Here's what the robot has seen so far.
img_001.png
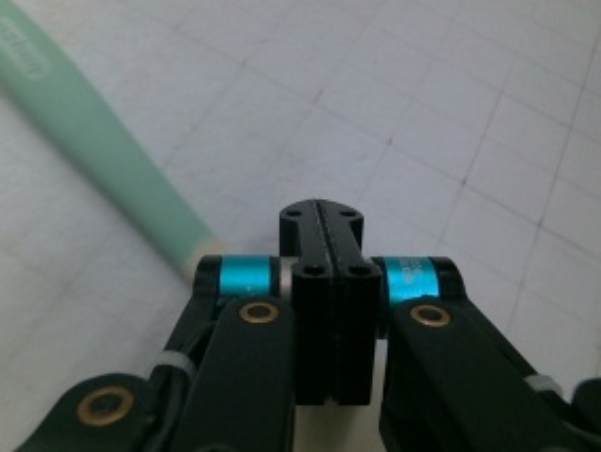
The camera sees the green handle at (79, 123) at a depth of 5 in.
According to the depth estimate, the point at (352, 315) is 3 in from the camera.
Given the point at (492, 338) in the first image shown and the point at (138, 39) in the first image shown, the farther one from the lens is the point at (138, 39) in the first image shown.
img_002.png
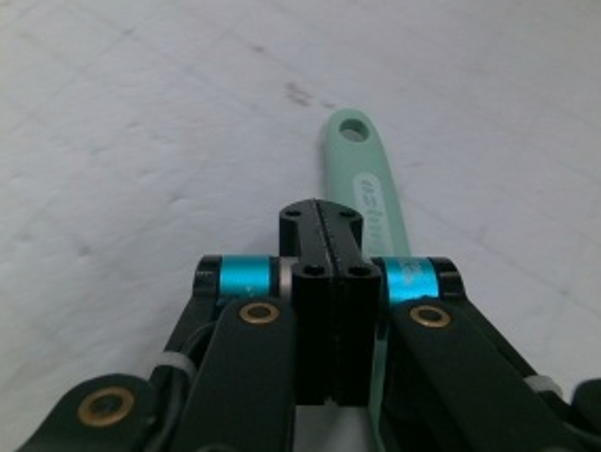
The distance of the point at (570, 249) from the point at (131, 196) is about 5 in.
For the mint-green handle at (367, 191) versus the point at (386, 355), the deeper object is the mint-green handle at (367, 191).
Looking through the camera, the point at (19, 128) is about 5 in away.
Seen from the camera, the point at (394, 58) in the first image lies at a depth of 6 in.
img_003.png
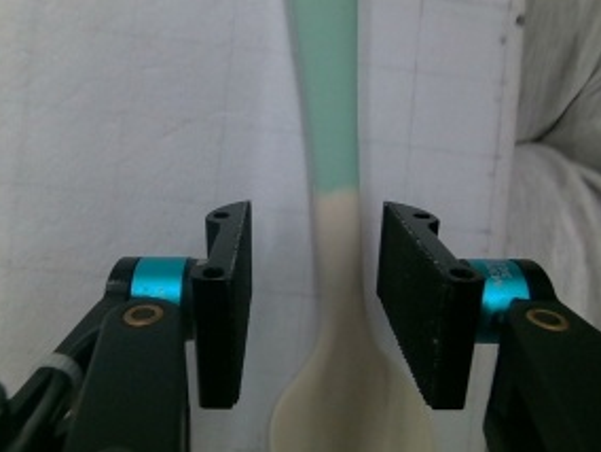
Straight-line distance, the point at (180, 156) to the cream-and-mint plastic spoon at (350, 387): 3 in.
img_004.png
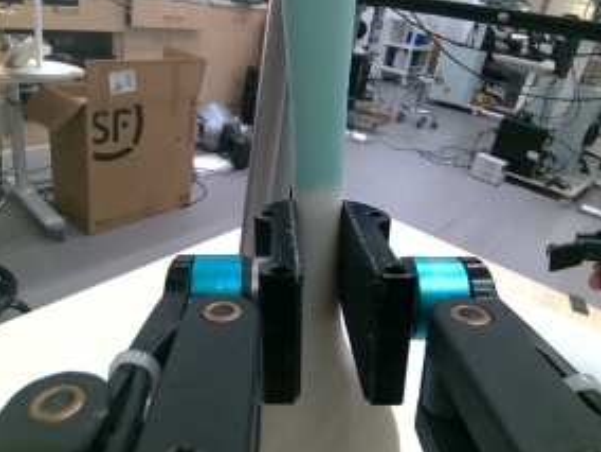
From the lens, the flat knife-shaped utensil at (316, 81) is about 3 in away.
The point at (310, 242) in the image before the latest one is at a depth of 5 in.
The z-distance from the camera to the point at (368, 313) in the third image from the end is 3 in.
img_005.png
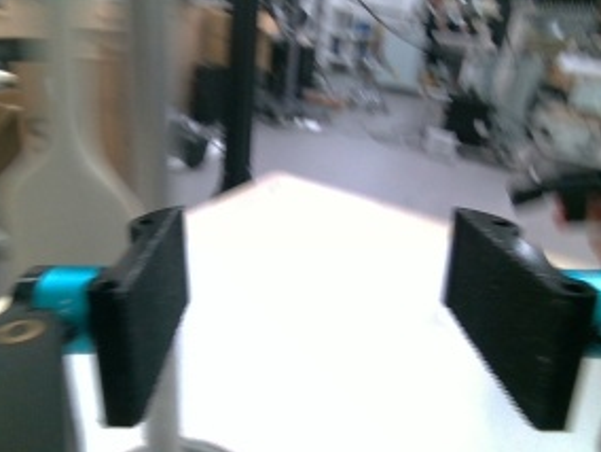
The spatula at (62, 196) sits 6 in from the camera.
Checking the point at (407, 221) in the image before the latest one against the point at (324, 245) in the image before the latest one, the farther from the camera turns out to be the point at (407, 221) in the image before the latest one.
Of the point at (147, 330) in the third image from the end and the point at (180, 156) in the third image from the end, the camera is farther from the point at (180, 156) in the third image from the end.
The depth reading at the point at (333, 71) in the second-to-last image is 3 in.
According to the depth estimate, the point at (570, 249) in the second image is 5 in from the camera.
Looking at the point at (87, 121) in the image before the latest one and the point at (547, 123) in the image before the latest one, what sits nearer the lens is the point at (87, 121) in the image before the latest one.
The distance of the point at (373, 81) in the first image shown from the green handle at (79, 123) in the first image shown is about 3 in.
